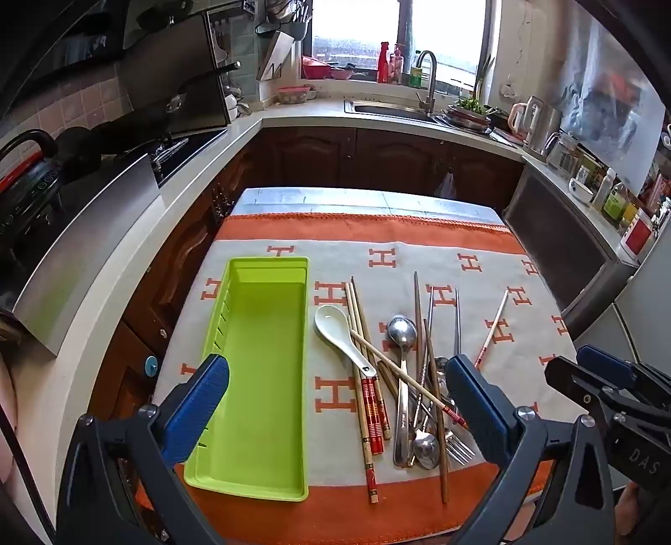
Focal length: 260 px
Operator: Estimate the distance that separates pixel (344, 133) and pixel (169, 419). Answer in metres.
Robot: Straight line: 0.962 m.
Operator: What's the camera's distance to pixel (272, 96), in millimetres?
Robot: Estimated at 945 mm.
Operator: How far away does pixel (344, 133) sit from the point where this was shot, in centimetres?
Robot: The camera is 81.8 cm from pixel (344, 133).
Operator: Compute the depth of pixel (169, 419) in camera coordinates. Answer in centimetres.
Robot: Somewhere near 6.3 cm.
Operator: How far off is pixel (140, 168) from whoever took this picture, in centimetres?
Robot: The depth is 31.5 cm.
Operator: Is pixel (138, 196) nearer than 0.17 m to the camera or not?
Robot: no
